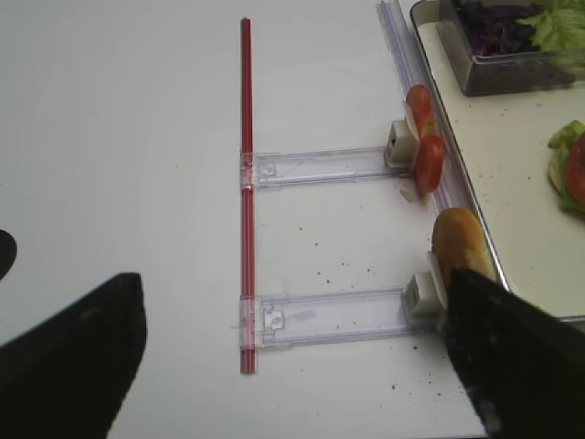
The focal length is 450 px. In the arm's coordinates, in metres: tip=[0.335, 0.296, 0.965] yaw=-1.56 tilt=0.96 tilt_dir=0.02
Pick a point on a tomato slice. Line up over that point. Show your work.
Tomato slice: pixel (431, 150)
Where the gripper would land: (297, 416)
Offset right in the picture ≈ 0.106 m
Offset up in the picture ≈ 0.174 m
Picture right, in the arm's axes = (cos(yaw), sin(yaw)) = (cos(-1.56), sin(-1.56)) = (0.011, -1.000)
Picture up, in the arm's axes = (-sin(yaw), cos(yaw)) = (1.000, 0.011)
Move = offset right × picture right + offset up × picture up = 0.106 × (0.011, -1.000) + 0.174 × (1.000, 0.011) = (0.175, -0.104) m
New position = tip + move = (0.335, 0.296) + (0.175, -0.104) = (0.510, 0.192) m
Length of the move = √(0.175² + (-0.104)²) = 0.204 m
Lined up before the move (within 0.02 m)? 0.204 ≥ 0.02, so no
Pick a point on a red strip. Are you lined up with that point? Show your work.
Red strip: pixel (249, 258)
Where the gripper would land: (297, 416)
Offset right in the picture ≈ -0.037 m
Offset up in the picture ≈ 0.115 m
Picture right, in the arm's axes = (cos(yaw), sin(yaw)) = (cos(-1.56), sin(-1.56)) = (0.011, -1.000)
Picture up, in the arm's axes = (-sin(yaw), cos(yaw)) = (1.000, 0.011)
Move = offset right × picture right + offset up × picture up = -0.037 × (0.011, -1.000) + 0.115 × (1.000, 0.011) = (0.115, 0.038) m
New position = tip + move = (0.335, 0.296) + (0.115, 0.038) = (0.450, 0.334) m
Length of the move = √(0.115² + 0.038²) = 0.121 m
Lined up (within 0.02 m)? 0.121 ≥ 0.02, so no
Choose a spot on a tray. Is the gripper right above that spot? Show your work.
Tray: pixel (503, 132)
Where the gripper would land: (297, 416)
Offset right in the picture ≈ 0.196 m
Offset up in the picture ≈ 0.236 m
Picture right, in the arm's axes = (cos(yaw), sin(yaw)) = (cos(-1.56), sin(-1.56)) = (0.011, -1.000)
Picture up, in the arm's axes = (-sin(yaw), cos(yaw)) = (1.000, 0.011)
Move = offset right × picture right + offset up × picture up = 0.196 × (0.011, -1.000) + 0.236 × (1.000, 0.011) = (0.238, -0.193) m
New position = tip + move = (0.335, 0.296) + (0.238, -0.193) = (0.573, 0.103) m
Length of the move = √(0.238² + (-0.193)²) = 0.306 m
Lined up (within 0.02 m)? 0.306 ≥ 0.02, so no
